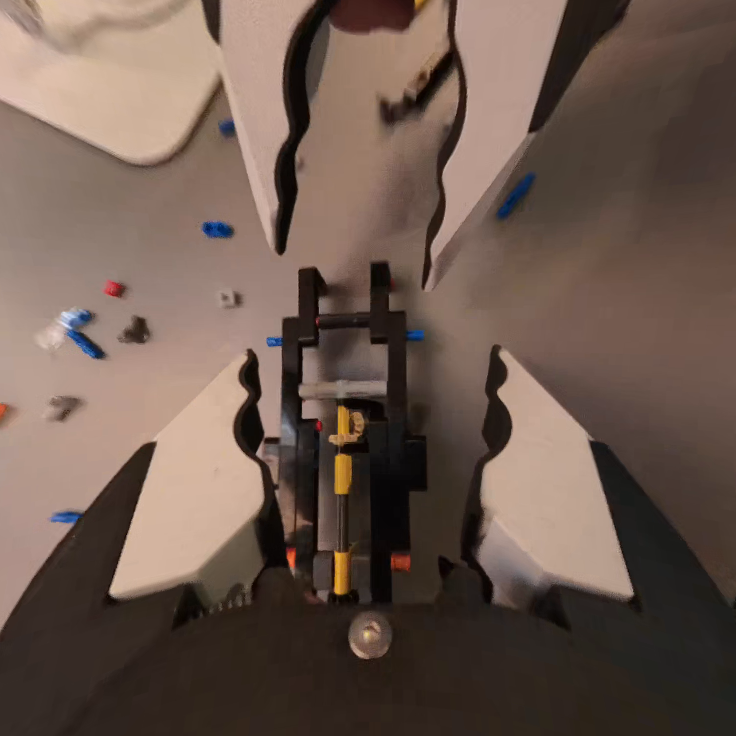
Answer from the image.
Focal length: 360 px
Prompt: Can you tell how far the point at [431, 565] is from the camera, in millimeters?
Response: 167 millimeters, roughly.

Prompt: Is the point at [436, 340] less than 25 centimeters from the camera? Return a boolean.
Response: true

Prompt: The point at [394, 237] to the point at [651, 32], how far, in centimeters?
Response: Approximately 16.3 centimeters.

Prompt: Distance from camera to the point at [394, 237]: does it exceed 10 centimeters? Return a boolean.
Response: true

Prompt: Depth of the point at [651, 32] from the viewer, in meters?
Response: Its depth is about 0.186 meters.

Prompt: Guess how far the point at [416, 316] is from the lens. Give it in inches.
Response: I'd say 7.3 inches.

